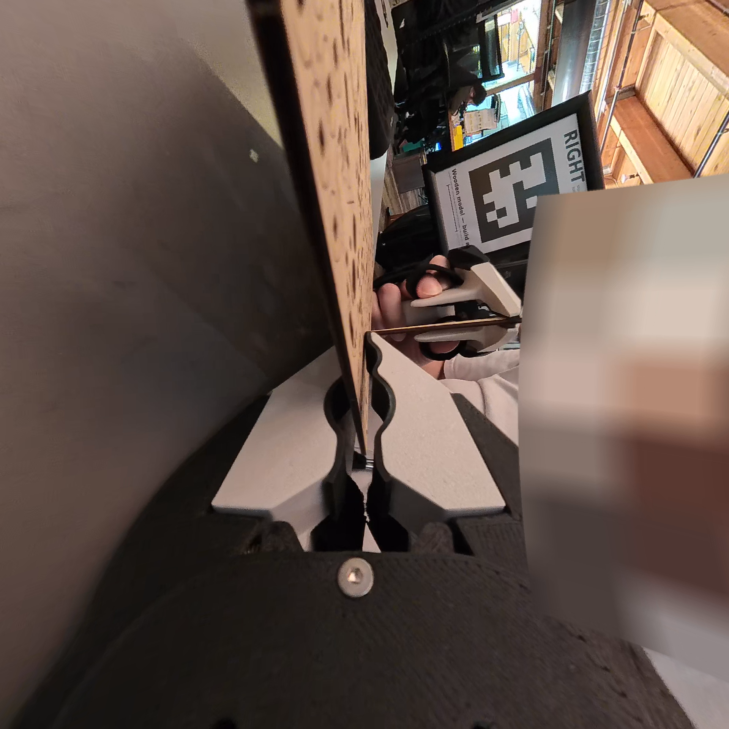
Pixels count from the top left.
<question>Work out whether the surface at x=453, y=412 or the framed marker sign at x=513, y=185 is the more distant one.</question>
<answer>The framed marker sign at x=513, y=185.</answer>
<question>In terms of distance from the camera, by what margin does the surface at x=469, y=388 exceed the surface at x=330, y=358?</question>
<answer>10.2 inches.</answer>
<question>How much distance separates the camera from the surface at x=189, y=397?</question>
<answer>3.2 inches.</answer>
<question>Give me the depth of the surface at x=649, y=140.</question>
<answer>175.8 inches.</answer>
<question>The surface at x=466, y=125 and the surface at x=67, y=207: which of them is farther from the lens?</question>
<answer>The surface at x=466, y=125.</answer>
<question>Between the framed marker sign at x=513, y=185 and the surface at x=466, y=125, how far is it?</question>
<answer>206.5 inches.</answer>
